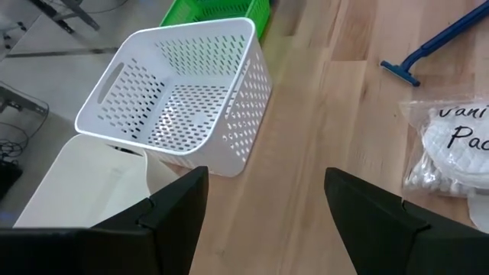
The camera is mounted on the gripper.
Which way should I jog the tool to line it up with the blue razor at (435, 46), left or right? right
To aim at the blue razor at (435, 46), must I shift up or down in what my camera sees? up
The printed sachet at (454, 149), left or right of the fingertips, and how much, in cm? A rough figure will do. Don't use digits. right: thirteen centimetres
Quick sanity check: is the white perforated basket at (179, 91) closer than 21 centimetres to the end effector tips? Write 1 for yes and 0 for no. 0
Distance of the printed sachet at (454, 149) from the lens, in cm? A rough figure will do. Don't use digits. sixteen centimetres
